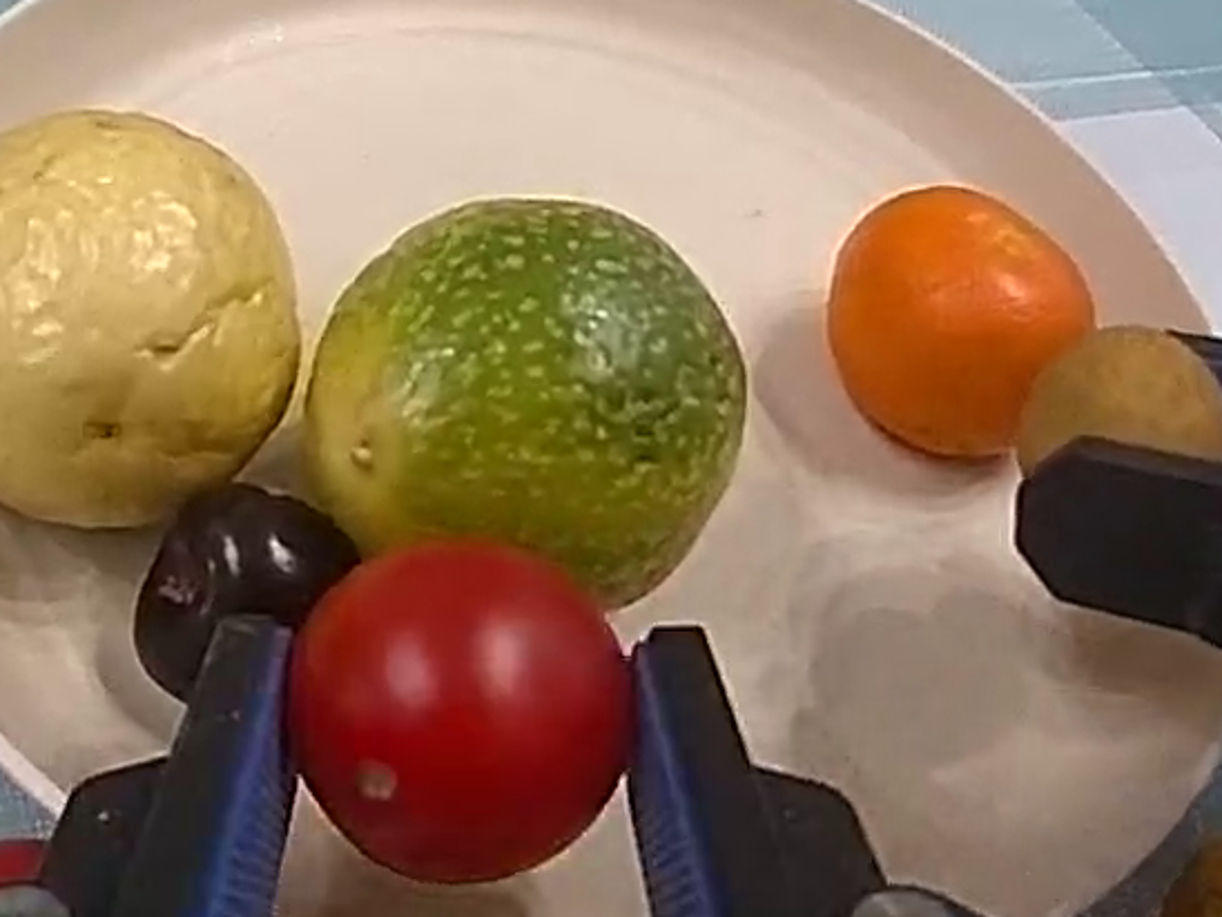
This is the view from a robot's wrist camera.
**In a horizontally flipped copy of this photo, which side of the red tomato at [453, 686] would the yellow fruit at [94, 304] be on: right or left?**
right

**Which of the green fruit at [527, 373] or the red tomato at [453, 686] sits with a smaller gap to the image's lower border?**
the red tomato

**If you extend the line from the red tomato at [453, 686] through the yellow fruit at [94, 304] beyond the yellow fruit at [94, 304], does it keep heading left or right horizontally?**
left

